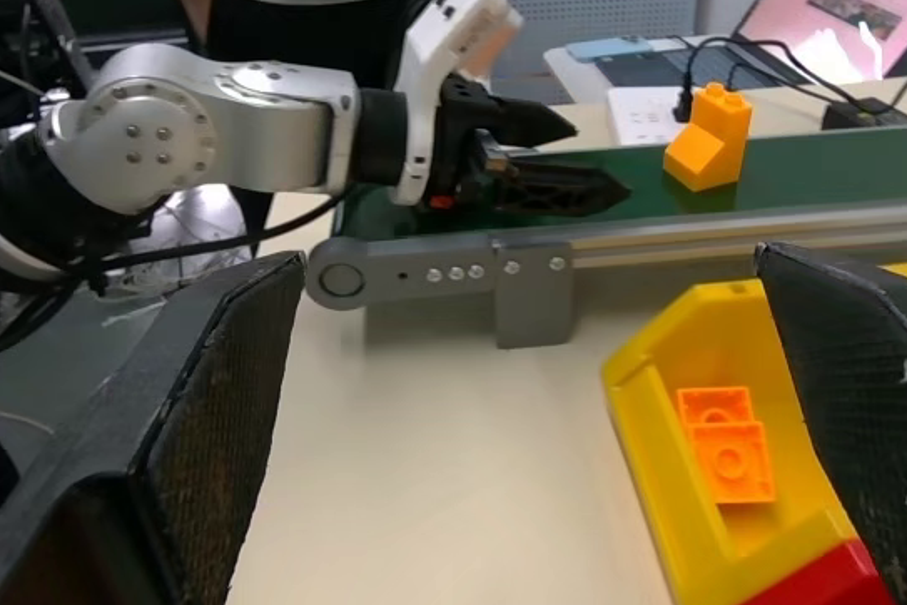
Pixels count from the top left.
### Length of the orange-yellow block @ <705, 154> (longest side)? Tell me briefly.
I'd put the orange-yellow block @ <705, 154> at 5.4 centimeters.

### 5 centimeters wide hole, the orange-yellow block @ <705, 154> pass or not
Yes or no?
Yes.

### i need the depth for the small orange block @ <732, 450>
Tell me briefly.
Somewhere near 26.7 centimeters.

